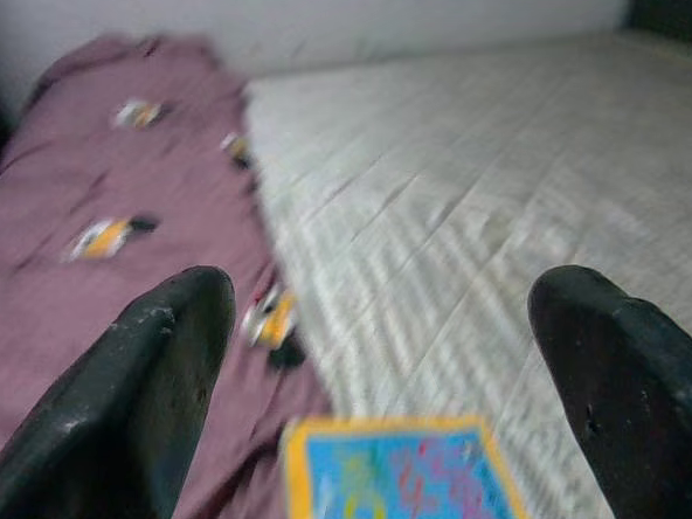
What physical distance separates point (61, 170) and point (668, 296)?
958mm

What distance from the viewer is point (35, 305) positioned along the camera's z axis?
0.572m

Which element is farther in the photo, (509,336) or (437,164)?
(437,164)

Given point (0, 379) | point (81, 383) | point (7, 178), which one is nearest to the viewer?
point (81, 383)

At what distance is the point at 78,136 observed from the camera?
948mm

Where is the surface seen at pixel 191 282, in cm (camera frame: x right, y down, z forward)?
(-2.8, 0.4, 8.6)

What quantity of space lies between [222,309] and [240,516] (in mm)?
291

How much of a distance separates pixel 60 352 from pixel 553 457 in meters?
0.497

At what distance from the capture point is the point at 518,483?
385mm

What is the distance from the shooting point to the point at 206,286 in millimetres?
88

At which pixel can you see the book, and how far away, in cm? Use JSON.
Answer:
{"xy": [403, 479], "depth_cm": 36.4}

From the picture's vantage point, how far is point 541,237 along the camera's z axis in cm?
64.2

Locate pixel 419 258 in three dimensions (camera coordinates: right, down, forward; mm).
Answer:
(96, -1, 625)

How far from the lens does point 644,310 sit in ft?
0.234

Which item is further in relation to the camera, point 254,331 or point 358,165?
point 358,165

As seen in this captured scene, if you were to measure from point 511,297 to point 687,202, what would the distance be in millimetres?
359

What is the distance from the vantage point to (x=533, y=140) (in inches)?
34.78

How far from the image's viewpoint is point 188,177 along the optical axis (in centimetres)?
80.4
